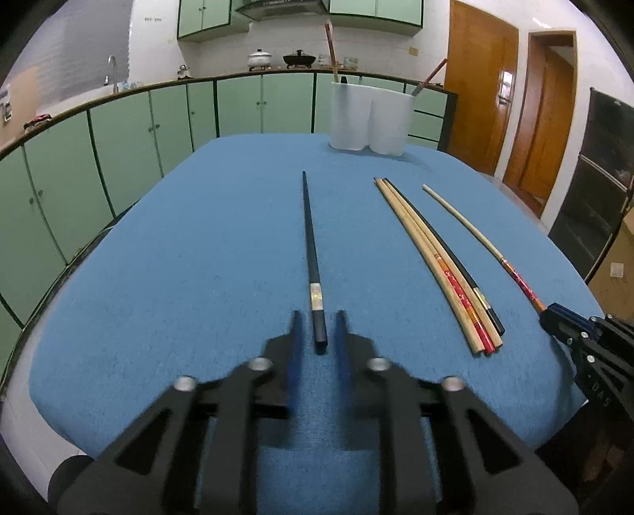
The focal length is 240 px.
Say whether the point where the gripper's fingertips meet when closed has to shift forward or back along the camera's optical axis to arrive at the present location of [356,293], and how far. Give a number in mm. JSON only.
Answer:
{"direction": "forward", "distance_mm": 19}

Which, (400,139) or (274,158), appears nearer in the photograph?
(274,158)

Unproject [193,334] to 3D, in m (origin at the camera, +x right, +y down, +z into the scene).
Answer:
(-0.069, 0.042, 0.119)

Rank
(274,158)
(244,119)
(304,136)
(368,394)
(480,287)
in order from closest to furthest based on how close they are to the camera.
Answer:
(368,394) → (480,287) → (274,158) → (304,136) → (244,119)

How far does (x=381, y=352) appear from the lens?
0.12 metres

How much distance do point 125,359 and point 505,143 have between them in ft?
10.78

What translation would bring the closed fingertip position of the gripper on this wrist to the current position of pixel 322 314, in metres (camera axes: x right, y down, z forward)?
(0.002, -0.005, 0.000)

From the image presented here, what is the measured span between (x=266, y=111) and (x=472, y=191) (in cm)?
206.3

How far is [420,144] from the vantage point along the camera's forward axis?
5.962ft

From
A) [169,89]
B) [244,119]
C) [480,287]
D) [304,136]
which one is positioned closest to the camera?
[480,287]

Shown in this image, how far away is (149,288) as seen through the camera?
14.0cm

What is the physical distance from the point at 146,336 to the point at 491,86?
3.15 metres

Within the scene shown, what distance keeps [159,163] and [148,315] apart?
5.658 feet

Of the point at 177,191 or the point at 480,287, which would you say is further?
the point at 177,191

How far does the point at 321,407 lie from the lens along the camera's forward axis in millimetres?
96

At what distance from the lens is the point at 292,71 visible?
1.57 meters

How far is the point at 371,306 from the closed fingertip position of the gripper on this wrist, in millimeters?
34

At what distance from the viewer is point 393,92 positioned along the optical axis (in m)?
0.32

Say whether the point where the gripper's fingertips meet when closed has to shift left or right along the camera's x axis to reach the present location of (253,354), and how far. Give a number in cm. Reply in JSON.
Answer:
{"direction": "left", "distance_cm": 3.3}

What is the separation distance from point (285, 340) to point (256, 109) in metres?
2.28

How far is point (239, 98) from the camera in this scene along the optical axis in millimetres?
1765

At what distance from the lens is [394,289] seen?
0.504 feet

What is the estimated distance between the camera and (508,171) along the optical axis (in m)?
2.09

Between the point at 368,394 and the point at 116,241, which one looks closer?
the point at 368,394

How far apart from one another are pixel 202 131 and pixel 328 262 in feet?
7.23

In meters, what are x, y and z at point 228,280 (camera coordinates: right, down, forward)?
(-0.059, 0.013, 0.152)

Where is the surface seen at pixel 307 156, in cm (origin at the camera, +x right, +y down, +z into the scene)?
(-1.8, -16.0, 35.5)
